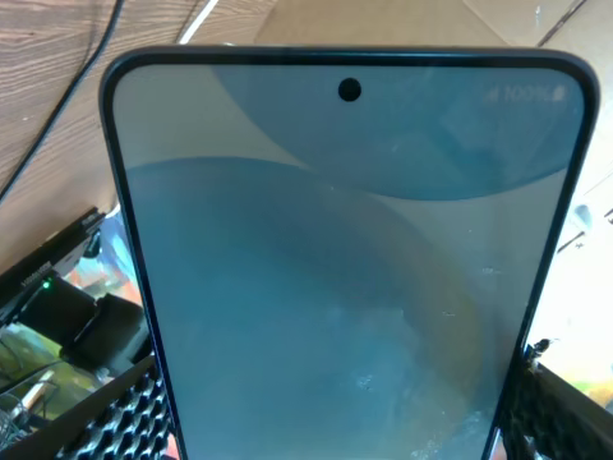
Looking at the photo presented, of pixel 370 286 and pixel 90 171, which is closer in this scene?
pixel 370 286

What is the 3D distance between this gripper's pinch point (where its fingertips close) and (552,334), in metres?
1.205

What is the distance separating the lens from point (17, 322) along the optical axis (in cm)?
44.1

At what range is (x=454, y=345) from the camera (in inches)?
3.20

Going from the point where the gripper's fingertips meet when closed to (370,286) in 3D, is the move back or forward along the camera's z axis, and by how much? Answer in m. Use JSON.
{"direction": "back", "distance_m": 0.018}

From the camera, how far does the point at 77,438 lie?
6.0 centimetres

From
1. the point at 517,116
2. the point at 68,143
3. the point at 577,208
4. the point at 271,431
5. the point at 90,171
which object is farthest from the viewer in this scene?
the point at 577,208

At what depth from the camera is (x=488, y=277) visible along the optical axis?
75 millimetres

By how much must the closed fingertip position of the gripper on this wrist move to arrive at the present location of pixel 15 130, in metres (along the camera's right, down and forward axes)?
(-0.210, -0.105, 0.207)

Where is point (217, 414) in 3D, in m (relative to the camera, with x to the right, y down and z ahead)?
(-0.019, 0.041, 0.092)

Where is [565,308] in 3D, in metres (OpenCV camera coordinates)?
(0.664, 0.202, 1.035)

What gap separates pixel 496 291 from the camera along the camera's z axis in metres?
0.076

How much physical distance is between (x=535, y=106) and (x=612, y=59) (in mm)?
932

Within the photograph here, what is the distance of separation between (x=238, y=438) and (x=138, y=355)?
0.423 metres

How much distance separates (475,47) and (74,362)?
480 mm

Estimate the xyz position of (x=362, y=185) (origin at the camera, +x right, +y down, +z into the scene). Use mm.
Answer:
(9, -7, 69)

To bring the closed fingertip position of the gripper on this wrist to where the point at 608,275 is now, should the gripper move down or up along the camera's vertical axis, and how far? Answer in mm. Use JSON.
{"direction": "down", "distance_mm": 76}

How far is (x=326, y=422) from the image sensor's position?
0.302ft

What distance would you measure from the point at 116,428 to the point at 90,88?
1.182ft

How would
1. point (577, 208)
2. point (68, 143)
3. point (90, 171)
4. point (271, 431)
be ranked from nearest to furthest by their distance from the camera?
point (271, 431), point (68, 143), point (90, 171), point (577, 208)

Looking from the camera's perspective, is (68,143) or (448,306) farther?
(68,143)

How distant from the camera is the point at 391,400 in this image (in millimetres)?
89

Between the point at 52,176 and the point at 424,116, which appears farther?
the point at 52,176

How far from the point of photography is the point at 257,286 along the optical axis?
0.078 meters

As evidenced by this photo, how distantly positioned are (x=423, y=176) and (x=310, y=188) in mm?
18

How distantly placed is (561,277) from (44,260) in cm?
106.5

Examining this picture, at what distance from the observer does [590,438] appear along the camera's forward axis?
6.2cm
